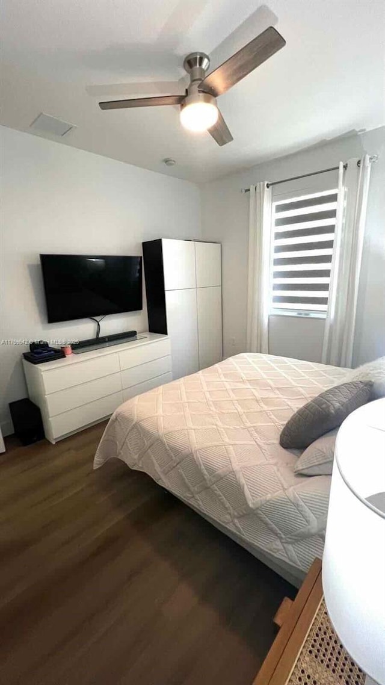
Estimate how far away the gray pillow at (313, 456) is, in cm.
116.1
